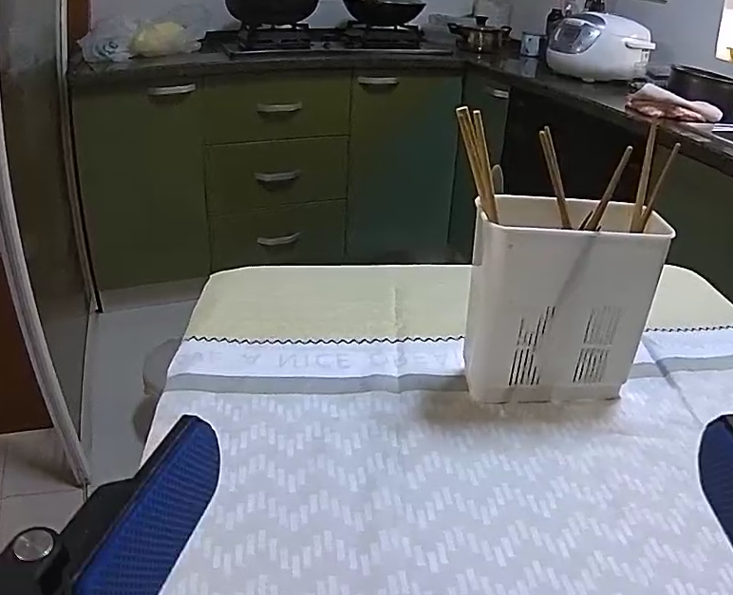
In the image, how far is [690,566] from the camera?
30.9 centimetres

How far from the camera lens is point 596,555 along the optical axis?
327 millimetres

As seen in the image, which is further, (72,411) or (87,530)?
(72,411)

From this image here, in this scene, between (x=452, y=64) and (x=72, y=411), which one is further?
(x=452, y=64)

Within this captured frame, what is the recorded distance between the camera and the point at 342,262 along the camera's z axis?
2.084m

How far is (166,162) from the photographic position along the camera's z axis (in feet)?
5.503

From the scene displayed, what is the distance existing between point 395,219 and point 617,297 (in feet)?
5.528

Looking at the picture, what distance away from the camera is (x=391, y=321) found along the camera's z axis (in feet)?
1.858

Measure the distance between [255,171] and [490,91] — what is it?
2.551 feet

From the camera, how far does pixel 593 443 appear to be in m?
0.416

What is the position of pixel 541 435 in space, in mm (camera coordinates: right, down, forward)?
(132, 108, 428)

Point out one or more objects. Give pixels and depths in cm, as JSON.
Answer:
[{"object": "desk", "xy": [423, 549], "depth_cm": 34.0}]

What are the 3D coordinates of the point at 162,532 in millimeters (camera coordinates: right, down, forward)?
(-37, 42, 94)

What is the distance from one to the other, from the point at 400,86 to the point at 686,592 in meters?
1.746

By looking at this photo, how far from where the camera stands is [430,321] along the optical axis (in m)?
0.567

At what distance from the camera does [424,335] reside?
0.548 metres

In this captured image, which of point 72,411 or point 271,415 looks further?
point 72,411

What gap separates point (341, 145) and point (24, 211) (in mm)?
1052
